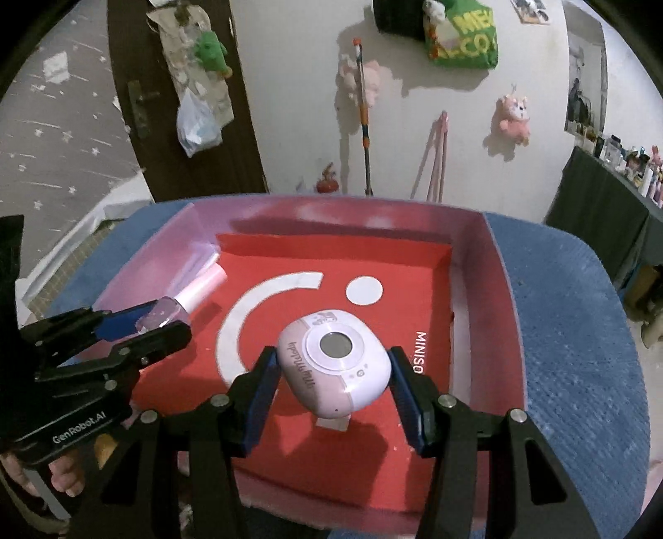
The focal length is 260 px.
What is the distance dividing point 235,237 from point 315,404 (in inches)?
8.96

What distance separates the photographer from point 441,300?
20.3 centimetres

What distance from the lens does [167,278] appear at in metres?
0.248

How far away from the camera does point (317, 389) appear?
94 mm

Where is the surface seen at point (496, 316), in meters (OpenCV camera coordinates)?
(0.104, 0.018, 0.136)

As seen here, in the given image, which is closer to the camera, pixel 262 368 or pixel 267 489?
pixel 262 368

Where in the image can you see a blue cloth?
(580, 332)

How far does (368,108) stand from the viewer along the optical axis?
940mm

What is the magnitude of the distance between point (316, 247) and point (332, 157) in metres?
1.261

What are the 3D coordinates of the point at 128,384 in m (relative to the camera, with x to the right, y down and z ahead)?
(-0.096, 0.045, 0.084)

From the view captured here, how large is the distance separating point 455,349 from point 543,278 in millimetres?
159

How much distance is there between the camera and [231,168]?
1170mm

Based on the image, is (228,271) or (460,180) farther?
(460,180)

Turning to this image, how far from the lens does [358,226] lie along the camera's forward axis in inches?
9.10

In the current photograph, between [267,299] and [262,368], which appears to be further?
[267,299]

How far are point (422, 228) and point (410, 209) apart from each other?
0.021 metres

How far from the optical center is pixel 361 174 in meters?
1.331

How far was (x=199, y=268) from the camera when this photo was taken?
28.1cm
